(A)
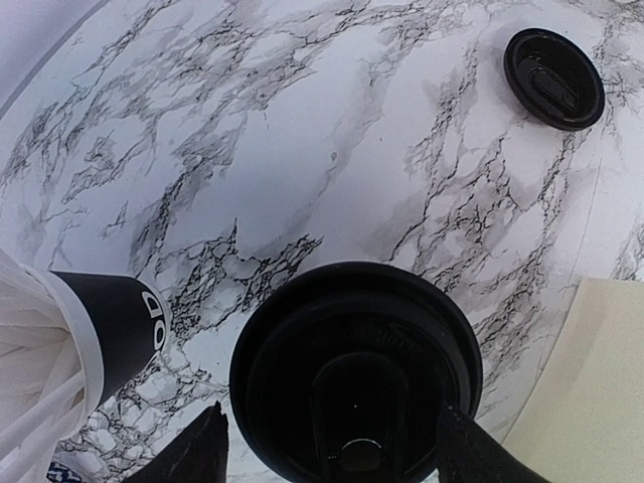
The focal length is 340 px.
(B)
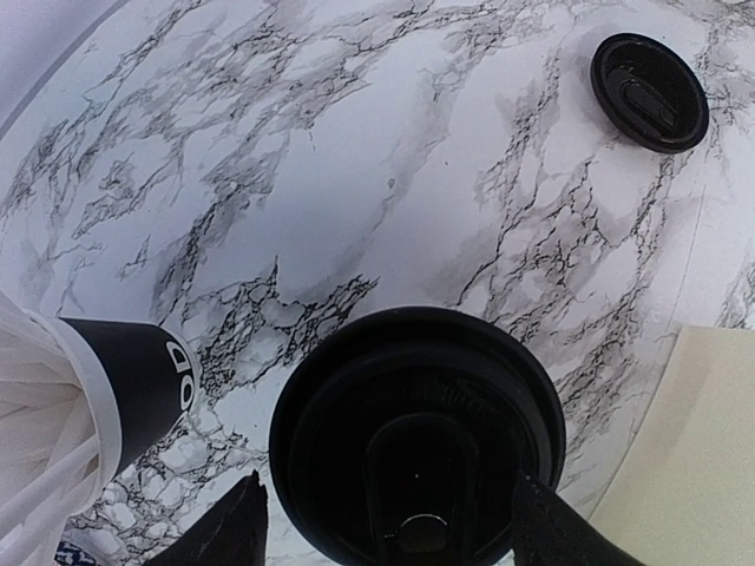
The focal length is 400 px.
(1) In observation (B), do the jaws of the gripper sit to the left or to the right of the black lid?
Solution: Left.
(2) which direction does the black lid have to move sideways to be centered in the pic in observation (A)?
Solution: Left.
